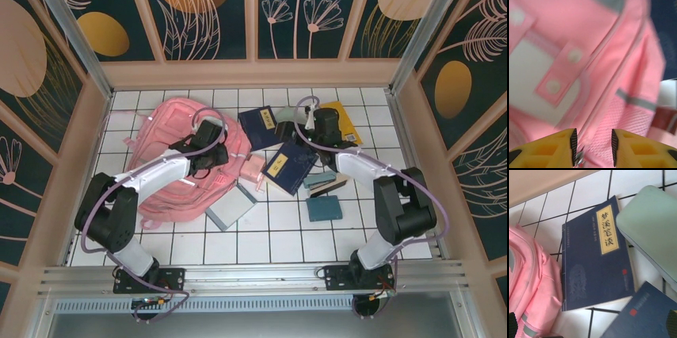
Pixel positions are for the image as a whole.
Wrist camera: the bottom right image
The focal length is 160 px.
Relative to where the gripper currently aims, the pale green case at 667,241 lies 8.6 cm right and 1.6 cm up.
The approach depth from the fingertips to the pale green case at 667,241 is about 9.8 cm.
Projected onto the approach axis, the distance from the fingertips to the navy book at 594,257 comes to 17.0 cm.
